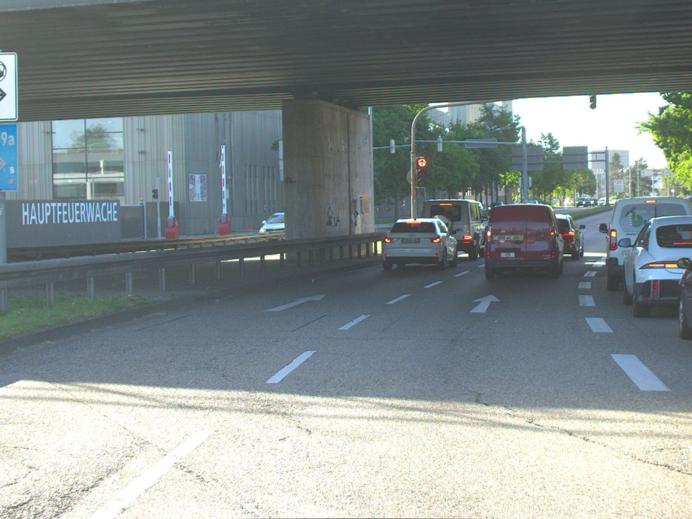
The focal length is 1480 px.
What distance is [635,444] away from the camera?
9.46 m

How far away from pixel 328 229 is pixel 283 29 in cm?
1394

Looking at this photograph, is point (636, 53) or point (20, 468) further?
point (636, 53)

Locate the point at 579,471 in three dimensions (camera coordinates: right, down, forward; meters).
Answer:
(1.32, 1.19, 8.40)

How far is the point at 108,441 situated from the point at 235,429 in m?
0.96

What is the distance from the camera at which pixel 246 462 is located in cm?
866

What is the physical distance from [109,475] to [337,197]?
117 ft

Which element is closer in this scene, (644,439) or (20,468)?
(20,468)

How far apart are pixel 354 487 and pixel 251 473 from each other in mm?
765

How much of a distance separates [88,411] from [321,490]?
3.29m

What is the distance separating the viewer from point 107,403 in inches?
437

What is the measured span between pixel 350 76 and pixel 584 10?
1622 cm

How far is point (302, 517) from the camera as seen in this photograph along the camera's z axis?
23.5 feet

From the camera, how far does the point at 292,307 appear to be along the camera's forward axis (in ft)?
71.5

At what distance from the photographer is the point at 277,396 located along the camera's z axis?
11494mm

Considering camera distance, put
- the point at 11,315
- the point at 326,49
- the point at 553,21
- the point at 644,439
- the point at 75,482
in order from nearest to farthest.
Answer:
the point at 75,482 → the point at 644,439 → the point at 11,315 → the point at 553,21 → the point at 326,49

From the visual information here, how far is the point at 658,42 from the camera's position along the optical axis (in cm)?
3371

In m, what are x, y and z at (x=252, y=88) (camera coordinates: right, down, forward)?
(-2.85, -5.18, 45.16)

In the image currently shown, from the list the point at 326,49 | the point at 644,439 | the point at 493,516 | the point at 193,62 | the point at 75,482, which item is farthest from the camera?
the point at 193,62

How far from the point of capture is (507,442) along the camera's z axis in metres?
9.36

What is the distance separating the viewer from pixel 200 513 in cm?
720

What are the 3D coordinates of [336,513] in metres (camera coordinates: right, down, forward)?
(-0.05, 1.23, 7.22)
